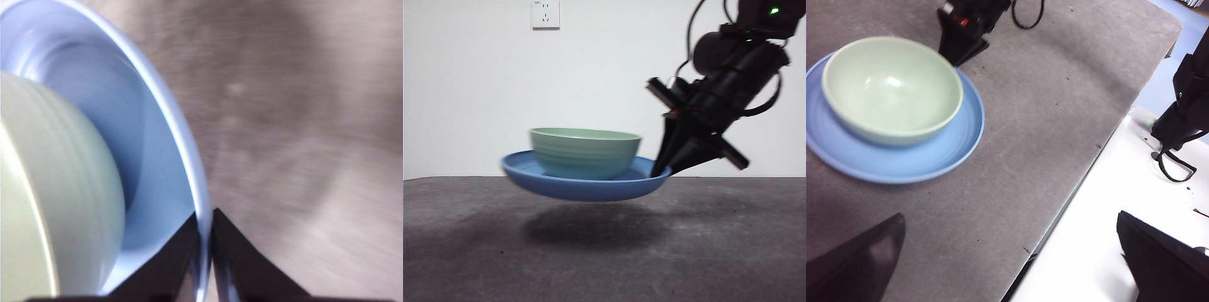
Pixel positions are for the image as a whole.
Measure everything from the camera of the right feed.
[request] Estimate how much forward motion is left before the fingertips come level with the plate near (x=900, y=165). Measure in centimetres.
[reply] 21.8 cm
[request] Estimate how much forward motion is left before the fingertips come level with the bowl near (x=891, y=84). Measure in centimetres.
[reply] 27.0 cm
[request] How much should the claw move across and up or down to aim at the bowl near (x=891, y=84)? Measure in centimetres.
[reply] 15.7 cm to the left; 2.2 cm up
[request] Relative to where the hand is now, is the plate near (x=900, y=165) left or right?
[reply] left
